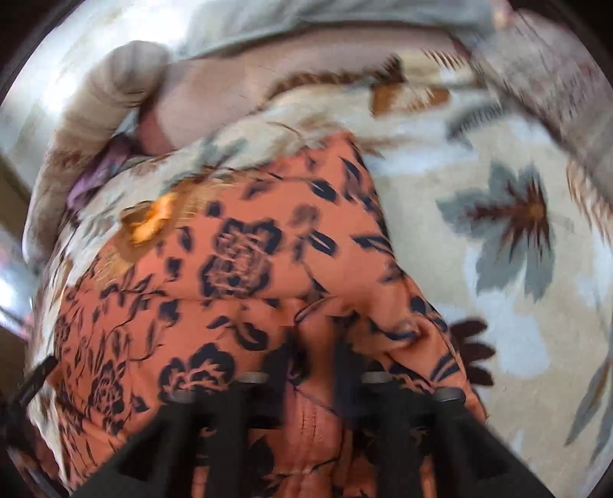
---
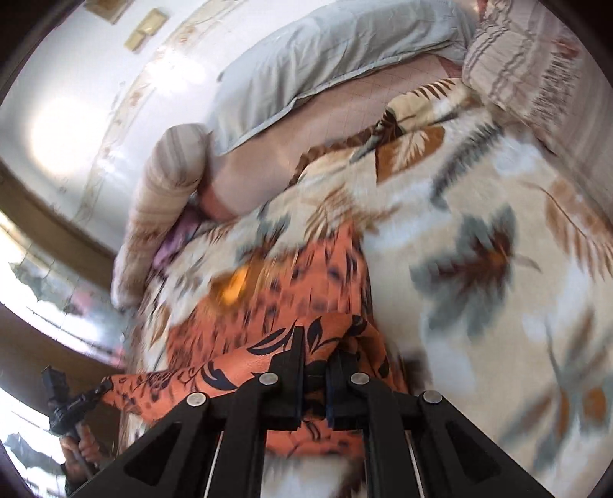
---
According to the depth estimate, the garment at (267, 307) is 336 mm from the camera.
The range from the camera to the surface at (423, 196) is 281 mm.
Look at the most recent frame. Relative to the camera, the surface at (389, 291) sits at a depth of 253 mm.
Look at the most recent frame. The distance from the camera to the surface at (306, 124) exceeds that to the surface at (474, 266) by 233 mm.
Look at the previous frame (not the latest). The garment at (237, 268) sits 163 mm from the camera.
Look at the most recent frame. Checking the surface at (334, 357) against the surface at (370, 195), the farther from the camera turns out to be the surface at (370, 195).
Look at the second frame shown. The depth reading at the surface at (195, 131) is 466 mm.
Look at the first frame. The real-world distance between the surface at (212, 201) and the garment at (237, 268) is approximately 88 mm.
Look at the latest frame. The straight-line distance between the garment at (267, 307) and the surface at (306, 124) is 383 mm.
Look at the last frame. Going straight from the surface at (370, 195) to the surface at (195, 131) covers 466 mm.
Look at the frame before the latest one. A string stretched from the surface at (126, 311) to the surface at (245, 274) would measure 127 mm.
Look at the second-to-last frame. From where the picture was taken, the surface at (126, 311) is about 163 mm away.
